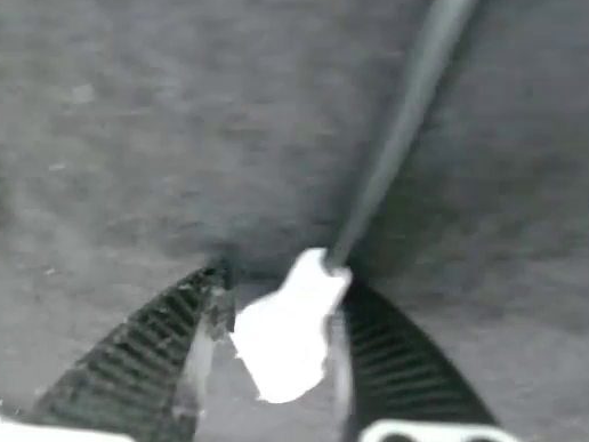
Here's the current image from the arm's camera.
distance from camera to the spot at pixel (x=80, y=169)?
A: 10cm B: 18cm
A: 10cm
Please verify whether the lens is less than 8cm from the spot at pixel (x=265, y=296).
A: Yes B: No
B: No
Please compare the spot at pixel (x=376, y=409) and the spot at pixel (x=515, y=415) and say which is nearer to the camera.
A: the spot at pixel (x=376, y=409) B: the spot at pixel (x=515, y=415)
A: the spot at pixel (x=376, y=409)
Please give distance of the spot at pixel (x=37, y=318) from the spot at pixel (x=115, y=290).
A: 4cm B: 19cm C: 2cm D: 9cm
A: 4cm
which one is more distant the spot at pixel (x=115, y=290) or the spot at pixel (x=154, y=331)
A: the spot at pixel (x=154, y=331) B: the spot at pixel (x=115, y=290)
B: the spot at pixel (x=115, y=290)
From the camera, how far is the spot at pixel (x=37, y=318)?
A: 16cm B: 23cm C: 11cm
A: 16cm
